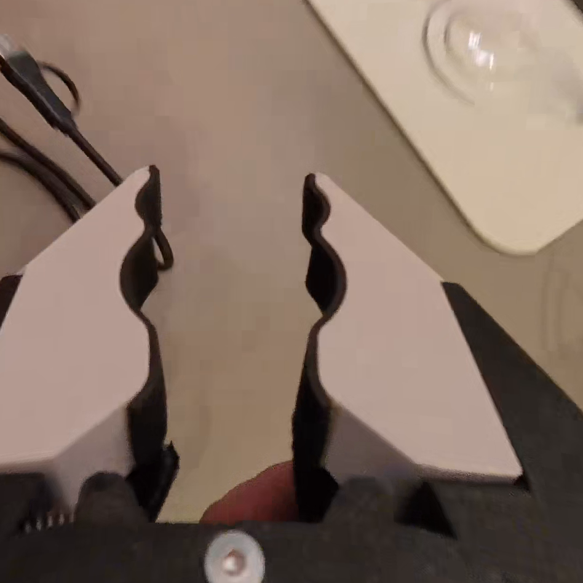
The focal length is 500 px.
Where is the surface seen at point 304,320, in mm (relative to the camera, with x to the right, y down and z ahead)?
(4, 11, 254)

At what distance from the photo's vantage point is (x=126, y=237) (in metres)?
0.100

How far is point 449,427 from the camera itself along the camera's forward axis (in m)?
0.074

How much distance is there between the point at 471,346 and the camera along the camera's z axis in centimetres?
8.6

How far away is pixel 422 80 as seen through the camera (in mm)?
298

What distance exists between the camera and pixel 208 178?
0.830 feet

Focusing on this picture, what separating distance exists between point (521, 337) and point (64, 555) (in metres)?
0.273

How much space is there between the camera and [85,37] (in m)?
0.247

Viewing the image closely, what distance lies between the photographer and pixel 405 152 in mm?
289

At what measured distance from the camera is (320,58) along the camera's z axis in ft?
0.937

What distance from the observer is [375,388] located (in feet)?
0.254

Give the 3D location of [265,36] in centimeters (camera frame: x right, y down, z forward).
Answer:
(-1.7, -15.5, 27.8)

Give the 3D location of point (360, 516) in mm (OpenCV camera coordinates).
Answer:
(7, 25, 62)
